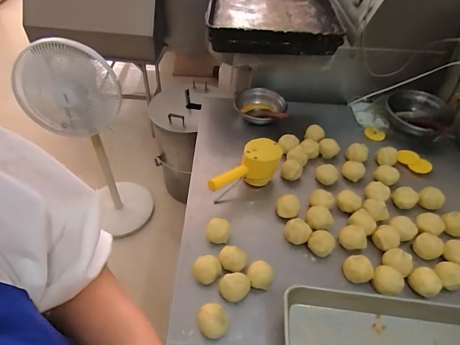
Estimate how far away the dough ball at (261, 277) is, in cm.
62.8
